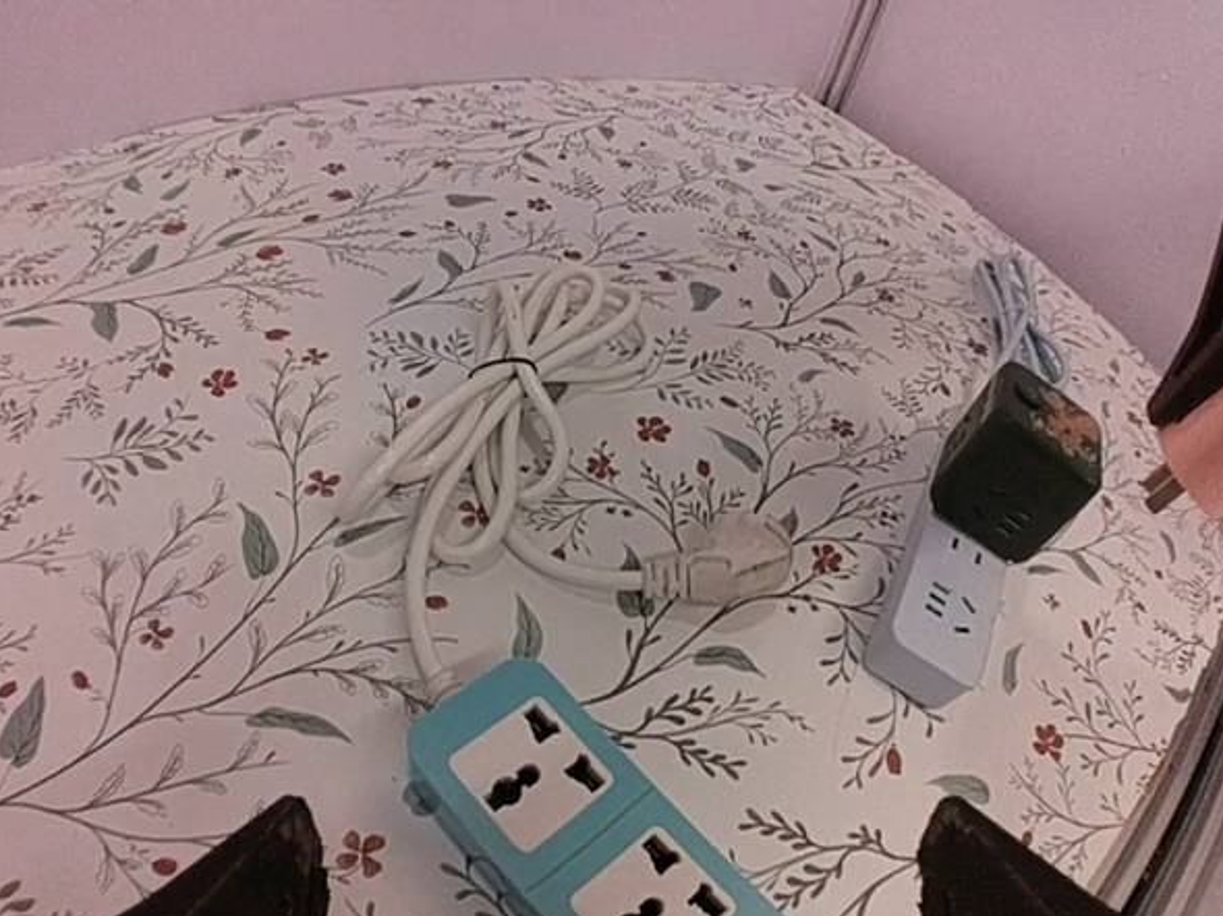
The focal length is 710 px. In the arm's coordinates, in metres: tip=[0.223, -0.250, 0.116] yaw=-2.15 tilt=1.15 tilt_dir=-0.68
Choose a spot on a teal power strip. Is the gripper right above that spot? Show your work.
Teal power strip: at (583, 829)
Going straight down, the gripper lands at: (540, 908)
Error right in the picture ≈ 0.010 m
Error up in the picture ≈ 0.022 m
Picture right, in the arm's axes = (cos(yaw), sin(yaw)) = (cos(-2.15), sin(-2.15)) = (-0.547, -0.837)
Picture up, in the arm's axes = (-sin(yaw), cos(yaw)) = (0.837, -0.547)
Move = error right · picture right + error up · picture up = 0.010 · (-0.547, -0.837) + 0.022 · (0.837, -0.547) = (0.013, -0.020) m
Goal = tip + move = (0.223, -0.250) + (0.013, -0.020) = (0.236, -0.270) m
Length of the move = √(0.013² + (-0.020)²) = 0.024 m
Lined up (within 0.02 m)? 0.024 ≥ 0.02, so no
